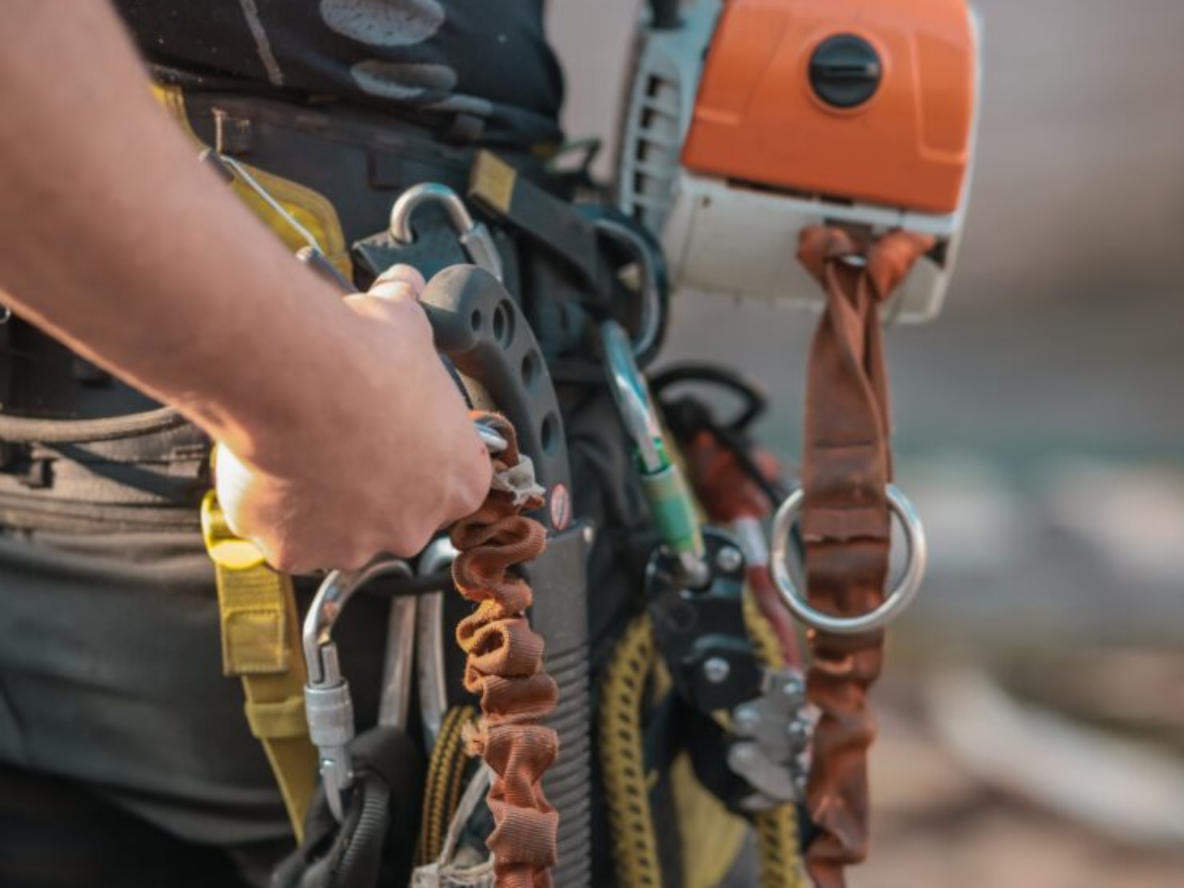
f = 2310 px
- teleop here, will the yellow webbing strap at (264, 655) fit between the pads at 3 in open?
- yes
